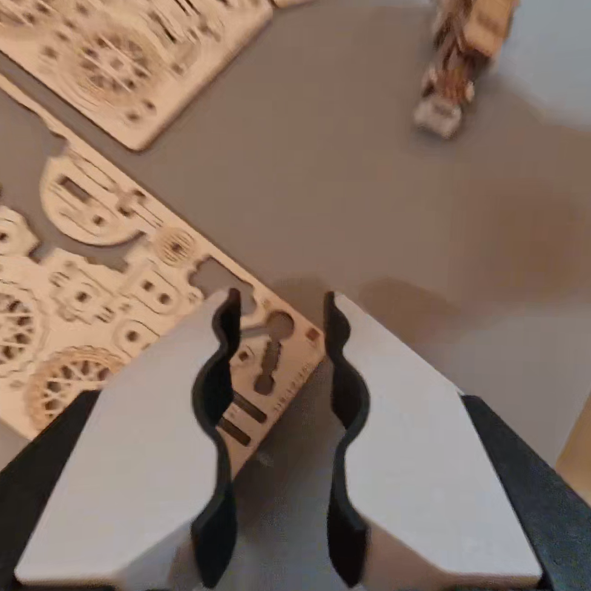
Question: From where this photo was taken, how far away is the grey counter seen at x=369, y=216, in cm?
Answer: 20.5 cm

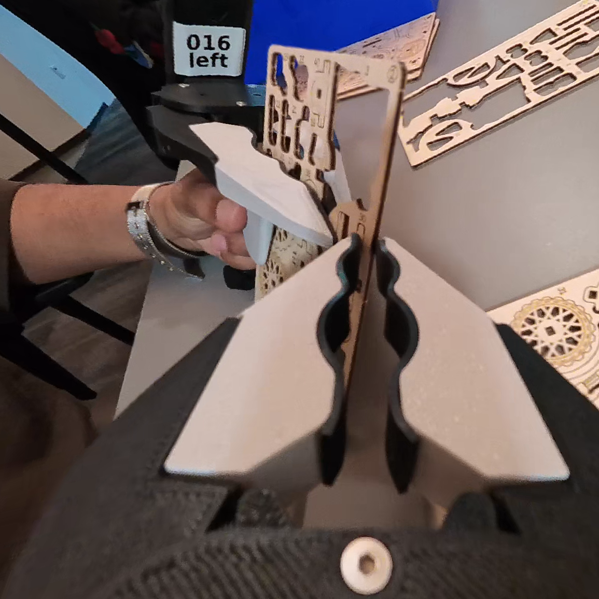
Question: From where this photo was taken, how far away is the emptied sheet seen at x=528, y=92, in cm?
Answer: 24.6 cm

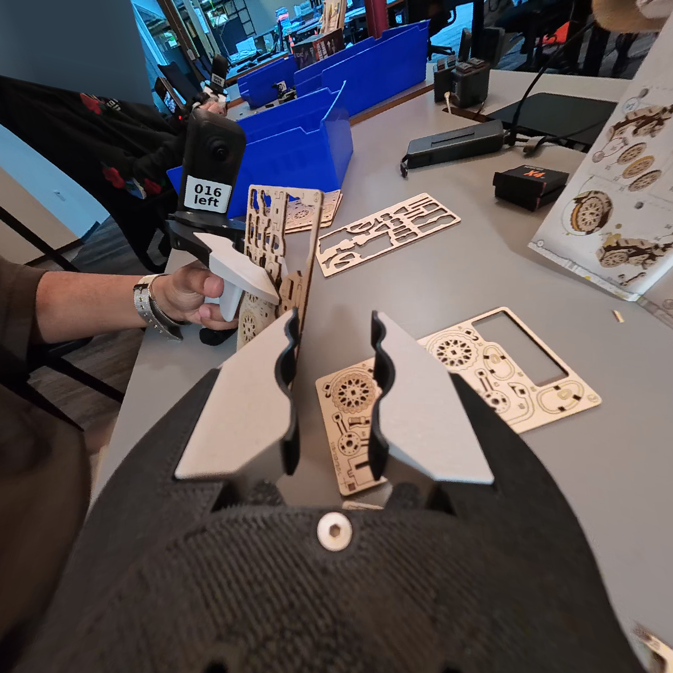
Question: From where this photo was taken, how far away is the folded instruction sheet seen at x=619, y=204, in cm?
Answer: 18.9 cm

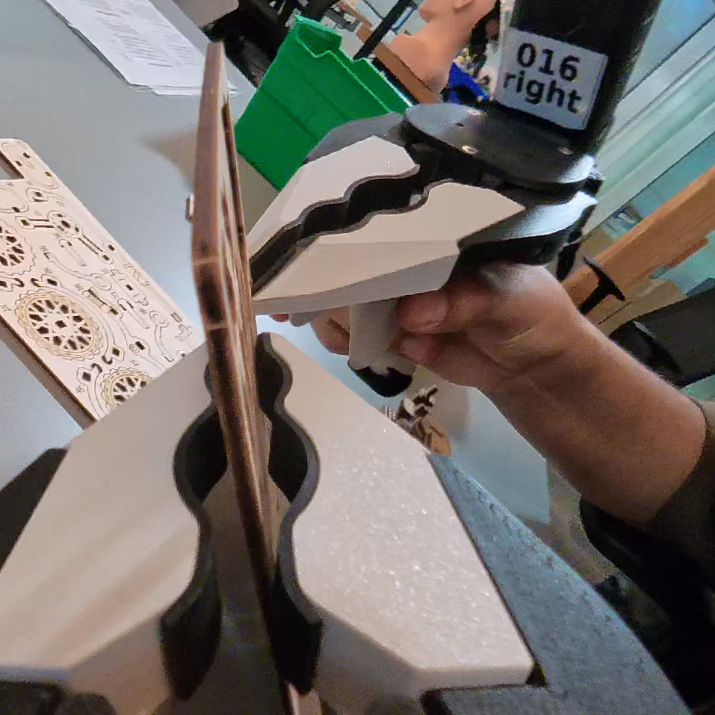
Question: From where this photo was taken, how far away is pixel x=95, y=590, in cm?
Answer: 6.6 cm

